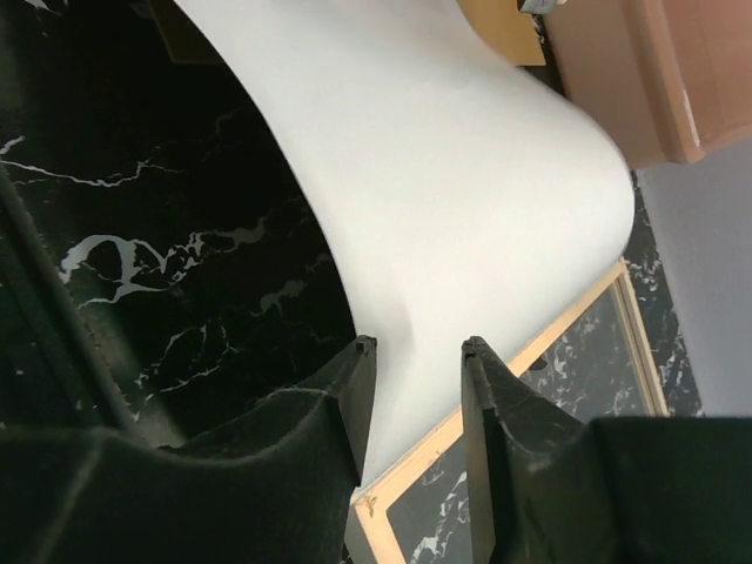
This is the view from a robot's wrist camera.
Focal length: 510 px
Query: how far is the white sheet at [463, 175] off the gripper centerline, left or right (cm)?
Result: 1.8 centimetres right
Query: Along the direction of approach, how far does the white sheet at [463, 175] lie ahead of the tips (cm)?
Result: 8.5 centimetres
